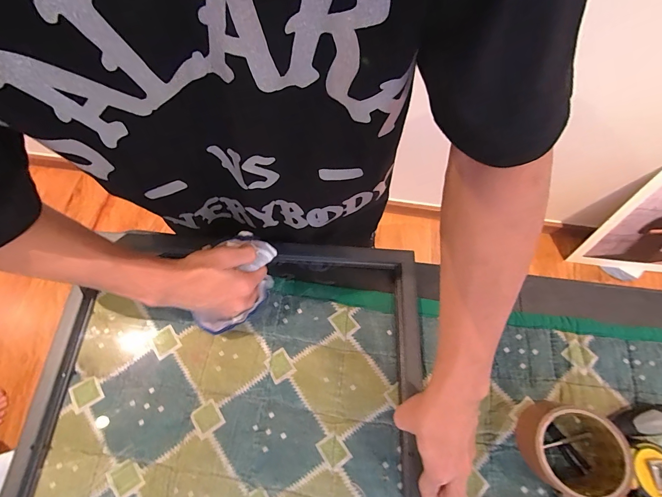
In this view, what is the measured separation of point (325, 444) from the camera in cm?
38.6

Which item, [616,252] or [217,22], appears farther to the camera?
[616,252]

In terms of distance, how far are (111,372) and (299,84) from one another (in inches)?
16.18

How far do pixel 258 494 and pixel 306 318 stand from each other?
7.96 inches

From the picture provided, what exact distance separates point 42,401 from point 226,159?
36.3cm

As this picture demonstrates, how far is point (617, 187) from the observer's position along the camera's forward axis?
43.13 inches

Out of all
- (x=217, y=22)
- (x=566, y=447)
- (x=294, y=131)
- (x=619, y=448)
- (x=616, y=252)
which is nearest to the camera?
(x=217, y=22)

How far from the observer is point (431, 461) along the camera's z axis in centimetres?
31.9

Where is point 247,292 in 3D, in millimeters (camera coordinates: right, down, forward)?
(-94, 49, 365)

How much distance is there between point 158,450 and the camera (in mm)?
373

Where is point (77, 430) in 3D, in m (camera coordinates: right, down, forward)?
(-0.299, 0.214, 0.372)

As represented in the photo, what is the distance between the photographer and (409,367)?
0.418 metres

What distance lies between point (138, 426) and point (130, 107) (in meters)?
0.359

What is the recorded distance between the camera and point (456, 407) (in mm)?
300

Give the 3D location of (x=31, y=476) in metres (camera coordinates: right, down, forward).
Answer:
(-0.328, 0.250, 0.344)

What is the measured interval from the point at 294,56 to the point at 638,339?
55.0cm

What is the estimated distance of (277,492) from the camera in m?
0.365

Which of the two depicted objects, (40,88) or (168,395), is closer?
(40,88)

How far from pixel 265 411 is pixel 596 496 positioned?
1.149ft

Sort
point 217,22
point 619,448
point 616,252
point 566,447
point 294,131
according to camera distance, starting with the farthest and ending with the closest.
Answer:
point 616,252
point 566,447
point 619,448
point 294,131
point 217,22

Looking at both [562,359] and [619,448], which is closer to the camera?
[619,448]

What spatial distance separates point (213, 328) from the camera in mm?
398

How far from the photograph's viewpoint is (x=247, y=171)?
0.308m
